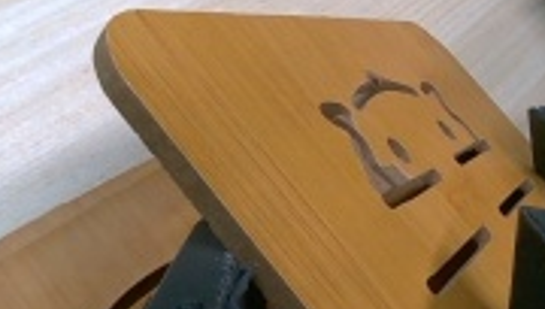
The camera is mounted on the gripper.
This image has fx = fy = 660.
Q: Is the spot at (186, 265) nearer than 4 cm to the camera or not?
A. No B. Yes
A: A
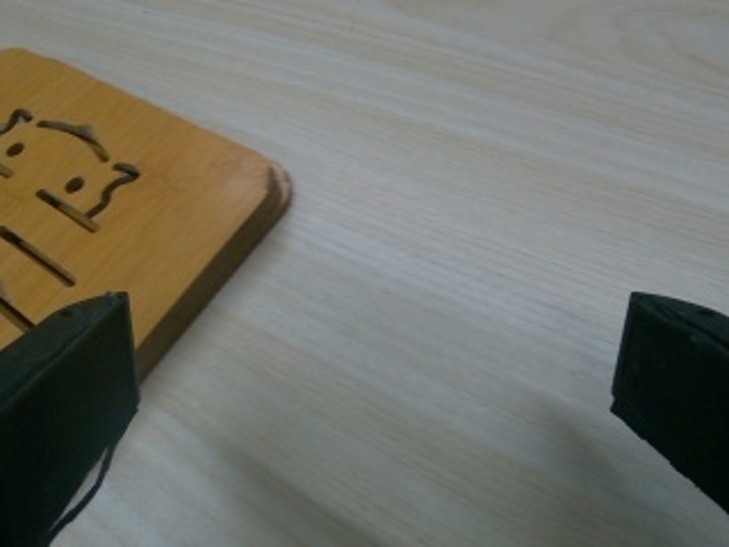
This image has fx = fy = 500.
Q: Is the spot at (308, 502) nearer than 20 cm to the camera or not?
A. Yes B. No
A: A
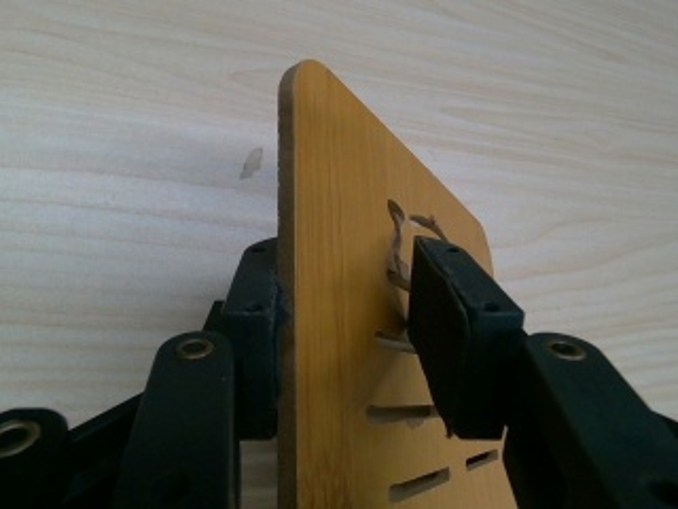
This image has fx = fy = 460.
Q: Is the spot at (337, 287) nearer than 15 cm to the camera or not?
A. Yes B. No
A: A
